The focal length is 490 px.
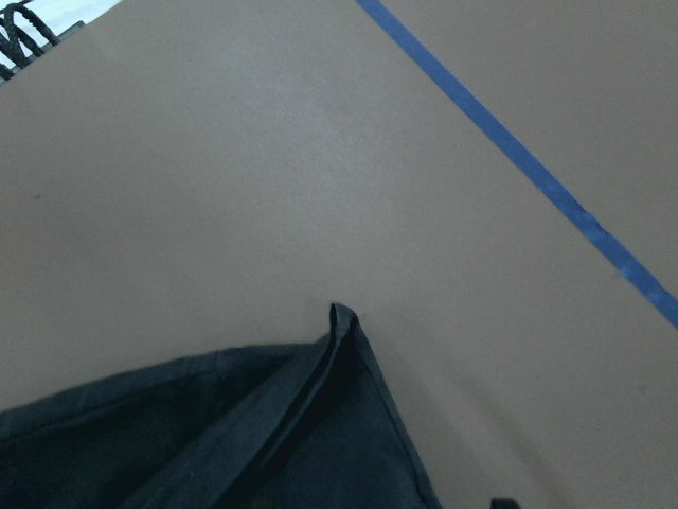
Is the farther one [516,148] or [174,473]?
[516,148]

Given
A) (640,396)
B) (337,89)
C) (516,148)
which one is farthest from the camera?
(337,89)

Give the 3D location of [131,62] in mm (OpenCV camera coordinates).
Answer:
(-125, -114, 293)

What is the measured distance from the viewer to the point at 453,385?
0.742 feet

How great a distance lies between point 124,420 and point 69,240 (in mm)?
104

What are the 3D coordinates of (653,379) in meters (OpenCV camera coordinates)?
(0.139, 0.056, 0.217)

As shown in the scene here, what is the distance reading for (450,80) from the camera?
0.870 ft

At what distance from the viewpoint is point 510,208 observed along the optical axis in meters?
0.244

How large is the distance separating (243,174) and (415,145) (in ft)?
0.308

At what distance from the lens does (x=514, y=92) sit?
259 mm

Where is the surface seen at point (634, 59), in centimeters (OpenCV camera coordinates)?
(15.4, -10.1, 25.6)

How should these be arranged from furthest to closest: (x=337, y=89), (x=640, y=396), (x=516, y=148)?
(x=337, y=89), (x=516, y=148), (x=640, y=396)

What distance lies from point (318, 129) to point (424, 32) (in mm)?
82

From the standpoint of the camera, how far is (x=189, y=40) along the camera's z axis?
0.292 metres

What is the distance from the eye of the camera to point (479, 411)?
22.2 centimetres

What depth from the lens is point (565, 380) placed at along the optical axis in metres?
0.221

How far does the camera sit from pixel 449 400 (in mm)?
225

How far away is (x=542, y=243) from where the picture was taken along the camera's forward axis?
0.779 feet

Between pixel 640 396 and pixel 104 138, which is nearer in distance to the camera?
pixel 640 396

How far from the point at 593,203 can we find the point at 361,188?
4.50 inches

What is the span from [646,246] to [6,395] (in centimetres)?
32.5

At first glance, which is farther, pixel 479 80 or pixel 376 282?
pixel 479 80

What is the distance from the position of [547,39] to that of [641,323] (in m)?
0.156
